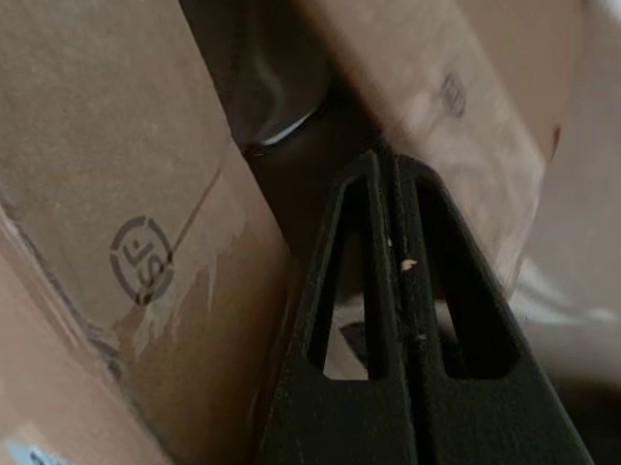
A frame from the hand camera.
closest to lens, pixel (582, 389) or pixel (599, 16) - Pixel (599, 16).
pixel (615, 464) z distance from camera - 41.5 cm.
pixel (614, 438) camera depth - 43.4 cm.
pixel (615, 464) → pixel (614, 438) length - 2.3 cm.
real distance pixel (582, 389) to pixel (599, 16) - 31.2 cm.
